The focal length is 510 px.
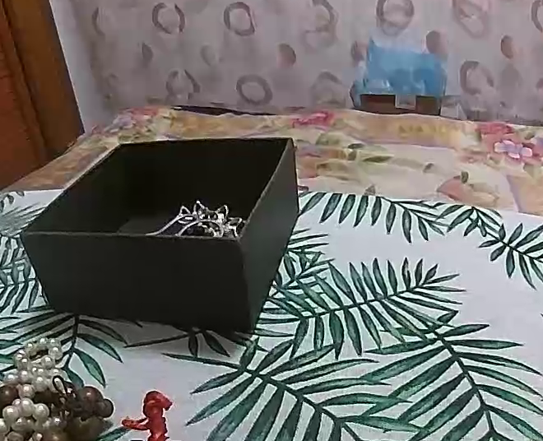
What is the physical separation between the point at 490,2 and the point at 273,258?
76.83 inches

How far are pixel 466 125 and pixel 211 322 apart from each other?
128.8 centimetres

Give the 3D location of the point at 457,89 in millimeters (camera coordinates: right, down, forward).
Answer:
(776, -563, 1958)

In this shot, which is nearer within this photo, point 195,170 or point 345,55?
point 195,170

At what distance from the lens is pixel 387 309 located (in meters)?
0.264

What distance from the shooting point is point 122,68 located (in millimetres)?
2295

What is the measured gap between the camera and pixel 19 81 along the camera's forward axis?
1.313 metres

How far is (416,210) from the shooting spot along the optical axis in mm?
353

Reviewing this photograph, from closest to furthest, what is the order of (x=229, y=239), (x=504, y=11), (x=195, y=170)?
(x=229, y=239), (x=195, y=170), (x=504, y=11)

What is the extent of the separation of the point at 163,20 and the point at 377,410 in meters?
2.218

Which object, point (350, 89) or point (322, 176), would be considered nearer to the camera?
point (322, 176)

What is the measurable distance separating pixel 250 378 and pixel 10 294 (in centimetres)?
18.5

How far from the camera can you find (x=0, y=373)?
23.8cm

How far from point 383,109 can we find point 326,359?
173.7 centimetres

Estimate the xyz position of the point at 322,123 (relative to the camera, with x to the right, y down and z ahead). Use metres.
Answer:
(0.148, -0.275, 1.410)

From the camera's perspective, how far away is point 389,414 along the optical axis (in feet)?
0.666

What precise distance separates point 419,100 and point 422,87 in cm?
7.3

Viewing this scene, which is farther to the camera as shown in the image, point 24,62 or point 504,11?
point 504,11

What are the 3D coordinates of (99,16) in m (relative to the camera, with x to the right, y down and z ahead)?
(-0.738, -1.001, 2.172)

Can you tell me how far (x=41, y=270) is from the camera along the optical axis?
265 millimetres

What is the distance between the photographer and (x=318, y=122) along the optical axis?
4.633ft

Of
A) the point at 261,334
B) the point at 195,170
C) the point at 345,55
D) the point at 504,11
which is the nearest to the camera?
the point at 261,334

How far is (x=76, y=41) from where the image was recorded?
226.5 cm
